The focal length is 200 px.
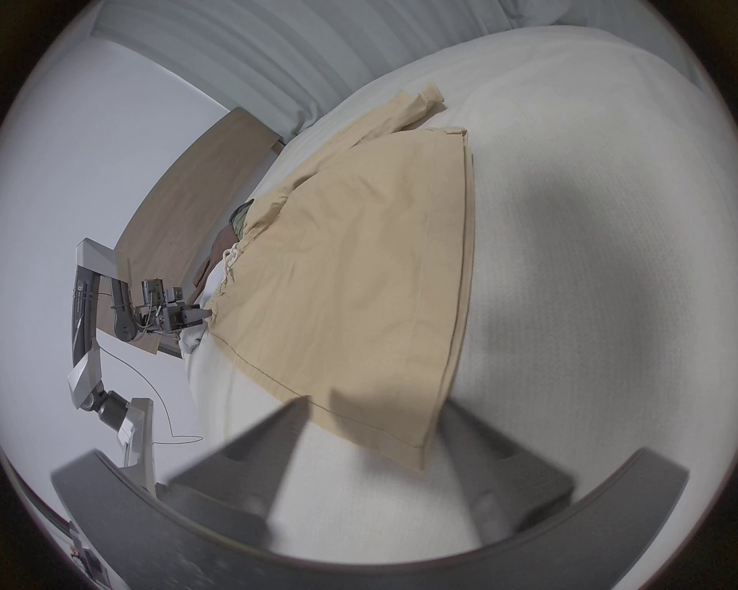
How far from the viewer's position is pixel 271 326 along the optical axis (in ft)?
0.627

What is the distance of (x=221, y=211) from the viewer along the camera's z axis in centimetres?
87.5

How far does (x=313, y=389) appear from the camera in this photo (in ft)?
0.401

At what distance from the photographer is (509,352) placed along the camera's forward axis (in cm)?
6.7

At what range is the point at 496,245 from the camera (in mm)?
85

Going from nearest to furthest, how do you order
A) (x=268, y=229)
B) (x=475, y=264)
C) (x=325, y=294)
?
(x=475, y=264), (x=325, y=294), (x=268, y=229)

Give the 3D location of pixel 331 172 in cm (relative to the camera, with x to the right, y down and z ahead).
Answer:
(-3.8, -12.8, 18.5)

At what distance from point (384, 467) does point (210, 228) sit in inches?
47.34

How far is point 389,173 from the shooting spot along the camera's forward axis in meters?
0.142

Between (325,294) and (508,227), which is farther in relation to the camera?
(325,294)

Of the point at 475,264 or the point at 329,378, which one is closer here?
the point at 475,264

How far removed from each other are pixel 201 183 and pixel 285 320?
1.186 metres

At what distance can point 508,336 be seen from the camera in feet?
0.227

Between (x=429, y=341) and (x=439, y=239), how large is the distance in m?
0.056

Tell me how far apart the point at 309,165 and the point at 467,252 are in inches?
9.49

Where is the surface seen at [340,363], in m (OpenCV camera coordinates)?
(-0.017, 0.041, 0.118)

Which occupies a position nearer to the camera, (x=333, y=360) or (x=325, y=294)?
(x=333, y=360)

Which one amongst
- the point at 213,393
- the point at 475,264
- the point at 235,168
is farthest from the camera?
the point at 235,168

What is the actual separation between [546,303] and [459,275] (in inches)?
1.62

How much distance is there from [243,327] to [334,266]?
6.94 inches

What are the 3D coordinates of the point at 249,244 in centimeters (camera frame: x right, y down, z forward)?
(-24.5, -10.6, 36.8)

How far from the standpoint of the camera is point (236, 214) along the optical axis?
0.535 meters

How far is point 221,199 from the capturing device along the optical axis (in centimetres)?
86.6
